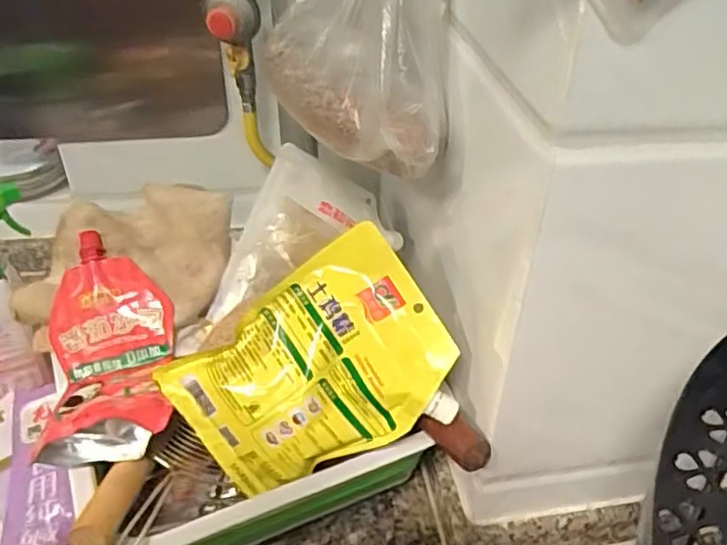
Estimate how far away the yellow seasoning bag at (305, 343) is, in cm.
49.5
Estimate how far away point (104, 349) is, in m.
0.497
